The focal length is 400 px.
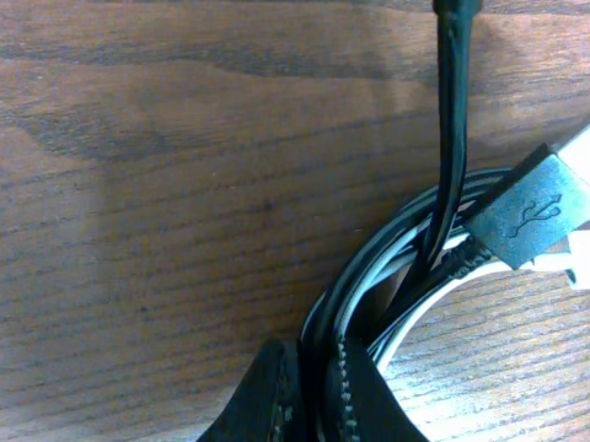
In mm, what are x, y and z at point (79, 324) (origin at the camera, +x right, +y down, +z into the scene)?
(-50, 24, 95)

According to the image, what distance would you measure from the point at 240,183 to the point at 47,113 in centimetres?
4.5

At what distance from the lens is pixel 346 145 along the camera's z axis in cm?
9.8

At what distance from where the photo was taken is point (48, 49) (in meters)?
0.090

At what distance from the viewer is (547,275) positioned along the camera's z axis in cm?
10.6

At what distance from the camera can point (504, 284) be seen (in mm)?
105

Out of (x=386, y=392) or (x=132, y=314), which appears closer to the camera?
(x=386, y=392)

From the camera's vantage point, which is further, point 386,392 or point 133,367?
point 133,367

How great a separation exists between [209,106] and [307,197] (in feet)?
0.102

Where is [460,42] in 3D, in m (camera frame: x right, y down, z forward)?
(0.030, -0.033, 0.071)

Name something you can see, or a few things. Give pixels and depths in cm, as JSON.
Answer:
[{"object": "black USB plug", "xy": [535, 210], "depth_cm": 7.8}]

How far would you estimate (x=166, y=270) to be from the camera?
96mm

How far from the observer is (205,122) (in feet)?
0.309

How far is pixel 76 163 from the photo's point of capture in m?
0.092

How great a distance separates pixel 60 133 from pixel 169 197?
0.027 m

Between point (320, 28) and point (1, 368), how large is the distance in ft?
0.355

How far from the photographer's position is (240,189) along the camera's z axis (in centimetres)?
9.6
